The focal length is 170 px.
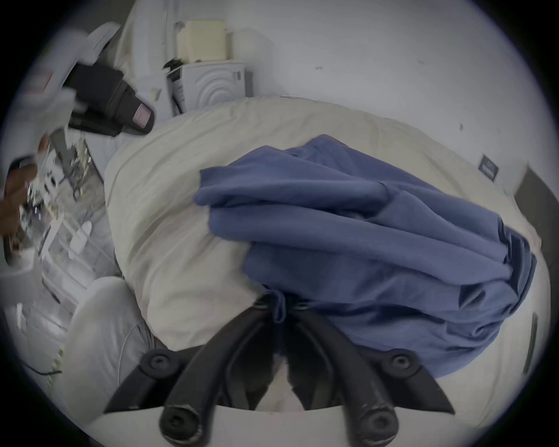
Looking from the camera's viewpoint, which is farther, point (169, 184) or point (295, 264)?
point (169, 184)

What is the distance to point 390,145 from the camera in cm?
31.6

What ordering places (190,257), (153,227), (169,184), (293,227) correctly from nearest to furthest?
(293,227)
(190,257)
(153,227)
(169,184)

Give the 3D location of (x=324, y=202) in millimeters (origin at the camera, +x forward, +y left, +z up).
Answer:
(117, -33, 15)

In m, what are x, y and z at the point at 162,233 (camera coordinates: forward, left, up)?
(0.152, 0.128, -0.011)

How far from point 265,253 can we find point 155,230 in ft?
0.453

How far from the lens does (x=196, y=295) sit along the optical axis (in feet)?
0.373

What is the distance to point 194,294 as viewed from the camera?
114 millimetres

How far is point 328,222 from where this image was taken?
99 mm

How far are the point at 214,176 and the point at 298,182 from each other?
11.5 cm

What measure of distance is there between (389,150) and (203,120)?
604 millimetres

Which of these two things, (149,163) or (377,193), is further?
(149,163)

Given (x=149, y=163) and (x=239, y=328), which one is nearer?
(x=239, y=328)

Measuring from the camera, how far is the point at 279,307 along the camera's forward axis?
0.296 ft

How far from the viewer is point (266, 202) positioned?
125mm

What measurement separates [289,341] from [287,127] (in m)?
0.400

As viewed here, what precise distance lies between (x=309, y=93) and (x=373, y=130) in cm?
85.8

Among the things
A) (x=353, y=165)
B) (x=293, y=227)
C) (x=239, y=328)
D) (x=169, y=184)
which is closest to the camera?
(x=239, y=328)

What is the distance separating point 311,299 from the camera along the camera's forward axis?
95 millimetres

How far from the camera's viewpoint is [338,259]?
97mm

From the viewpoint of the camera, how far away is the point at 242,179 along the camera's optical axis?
0.472 ft

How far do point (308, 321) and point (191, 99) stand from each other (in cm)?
126.8

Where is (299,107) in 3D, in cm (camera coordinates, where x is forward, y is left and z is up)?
(56.7, -8.1, 47.3)
